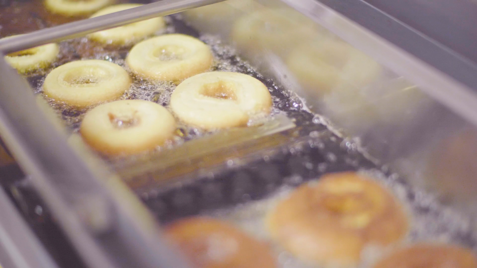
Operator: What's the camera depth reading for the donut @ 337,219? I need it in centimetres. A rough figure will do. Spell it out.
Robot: thirty-five centimetres
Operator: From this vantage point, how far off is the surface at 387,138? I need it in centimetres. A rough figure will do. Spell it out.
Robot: forty-one centimetres
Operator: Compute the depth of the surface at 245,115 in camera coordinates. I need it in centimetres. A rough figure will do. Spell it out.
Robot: forty-four centimetres
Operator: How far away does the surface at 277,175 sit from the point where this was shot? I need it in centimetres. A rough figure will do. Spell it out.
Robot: thirty-nine centimetres
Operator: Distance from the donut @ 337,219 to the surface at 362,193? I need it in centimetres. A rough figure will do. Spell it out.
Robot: three centimetres
